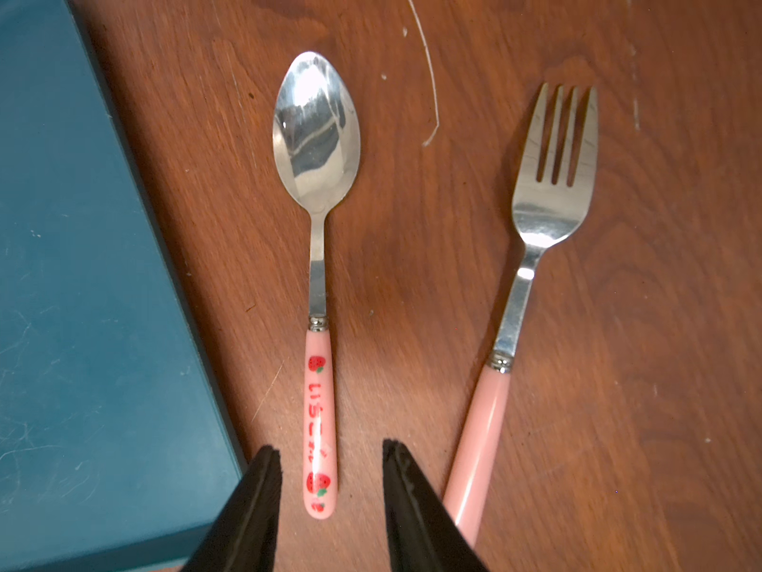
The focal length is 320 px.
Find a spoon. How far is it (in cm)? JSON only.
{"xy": [317, 128], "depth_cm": 11.9}
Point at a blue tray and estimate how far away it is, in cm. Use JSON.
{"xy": [68, 460], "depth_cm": 17.0}
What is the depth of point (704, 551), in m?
0.123
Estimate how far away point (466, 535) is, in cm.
13.0
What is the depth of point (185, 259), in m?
0.150
